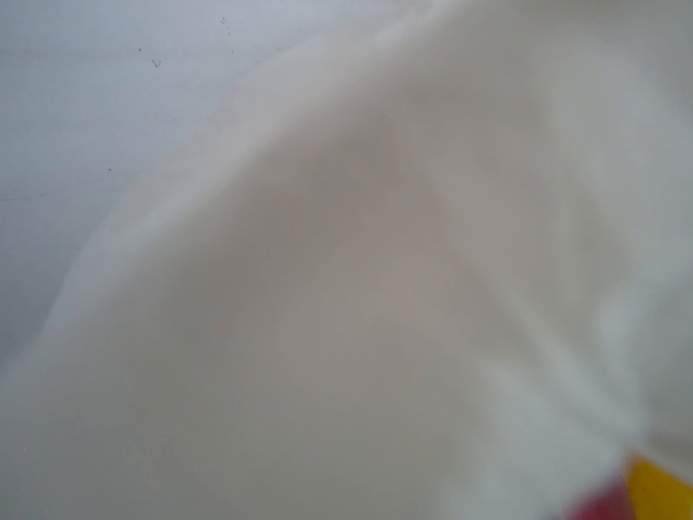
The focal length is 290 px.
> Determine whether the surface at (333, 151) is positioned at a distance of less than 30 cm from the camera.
Yes
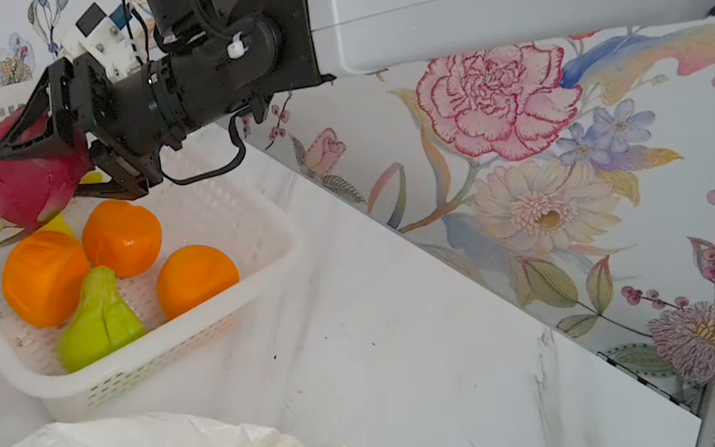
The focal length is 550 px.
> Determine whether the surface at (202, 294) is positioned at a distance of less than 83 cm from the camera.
Yes
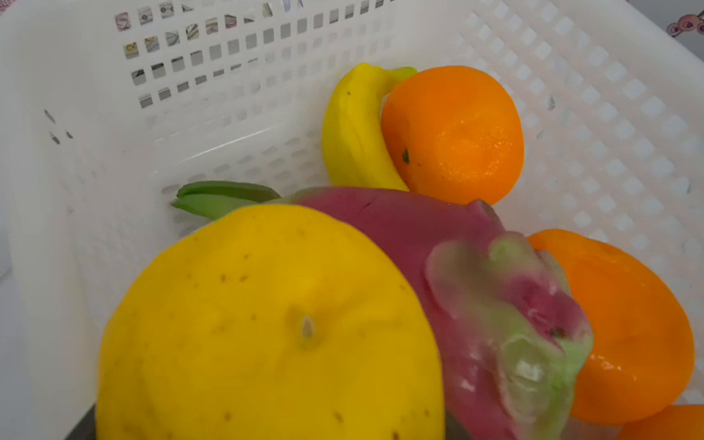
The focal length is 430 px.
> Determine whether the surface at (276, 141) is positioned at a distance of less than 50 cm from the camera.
Yes
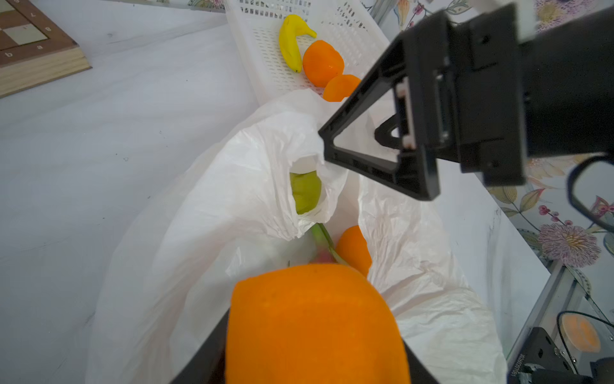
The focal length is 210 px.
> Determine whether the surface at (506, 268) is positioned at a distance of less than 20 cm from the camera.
No
